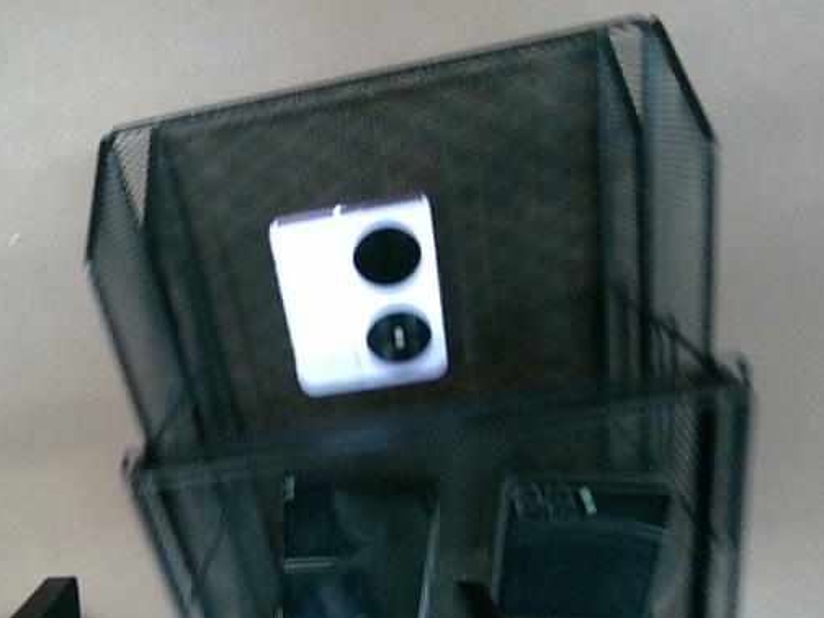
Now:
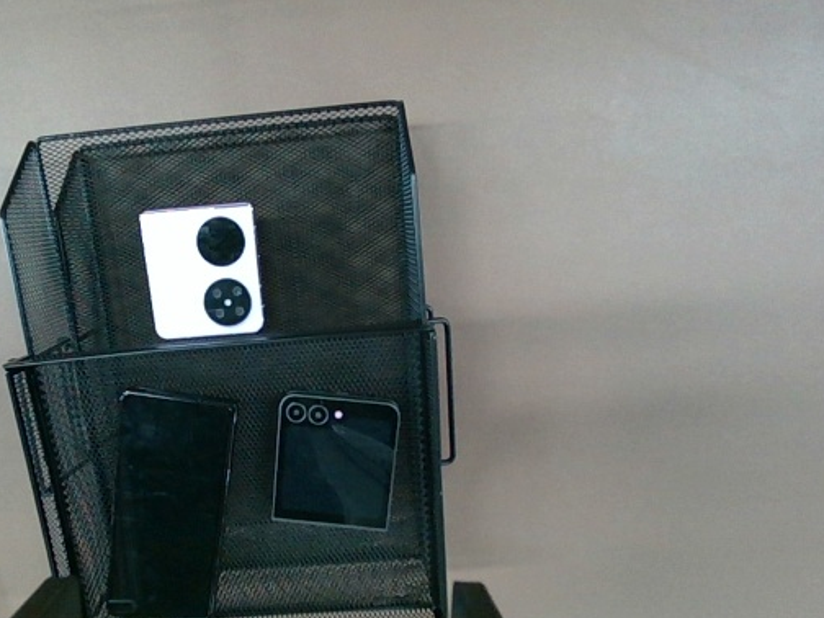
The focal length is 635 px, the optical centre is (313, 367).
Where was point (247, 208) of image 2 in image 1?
[423, 206]
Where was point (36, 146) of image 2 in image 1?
[113, 142]
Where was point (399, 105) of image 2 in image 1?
[655, 26]
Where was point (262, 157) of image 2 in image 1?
[408, 112]
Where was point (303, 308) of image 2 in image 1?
[466, 307]
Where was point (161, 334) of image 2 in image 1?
[305, 383]
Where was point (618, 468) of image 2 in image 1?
out of view
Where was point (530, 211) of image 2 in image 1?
[789, 151]
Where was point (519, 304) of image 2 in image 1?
[759, 280]
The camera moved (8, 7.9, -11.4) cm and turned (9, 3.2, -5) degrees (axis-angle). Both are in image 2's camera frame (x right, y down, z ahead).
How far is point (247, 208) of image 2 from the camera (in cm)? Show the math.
Match in image 1: (423, 206)
Lens distortion: small
Without the rotation = (423, 206) rotated by (-9, -3.2, 5) degrees = (393, 318)
Disparity in x = 393 - 247 = 146 px
Pixels from centre = 393 - 313 = 80 px
Depth = (focal length * move right - pixels from centre * move ahead) / disparity = (635 * 8 - 80 * (-11.4)) / 146 = (5080 - (-912)) / 146 = 5992 / 146 = 41.0 cm
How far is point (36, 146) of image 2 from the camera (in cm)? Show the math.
Match in image 1: (113, 142)
Lens distortion: small
Without the rotation = (113, 142) rotated by (-9, -3.2, 5) degrees = (99, 229)
Disparity in y = 229 - 146 = 83 px
Pixels from centre = 229 - 367 = -138 px
Depth = (focal length * move down - pixels from centre * move ahead) / disparity = (635 * 7.9 - (-138) * (-11.4)) / 83 = (5016.5 - 1573.2) / 83 = 3443.3 / 83 = 41.5 cm
